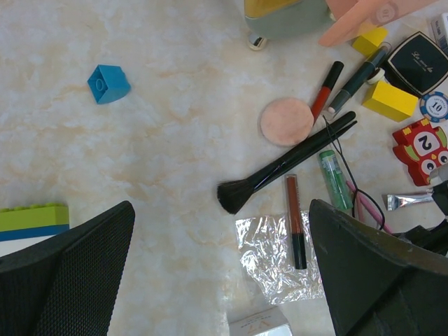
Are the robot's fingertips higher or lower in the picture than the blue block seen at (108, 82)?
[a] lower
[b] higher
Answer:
a
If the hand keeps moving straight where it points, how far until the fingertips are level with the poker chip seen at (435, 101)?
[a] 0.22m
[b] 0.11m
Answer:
a
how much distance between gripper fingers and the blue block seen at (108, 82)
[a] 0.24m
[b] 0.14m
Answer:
a
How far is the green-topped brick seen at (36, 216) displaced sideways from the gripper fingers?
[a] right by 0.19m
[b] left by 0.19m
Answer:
b
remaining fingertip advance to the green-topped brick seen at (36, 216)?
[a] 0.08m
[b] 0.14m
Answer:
a
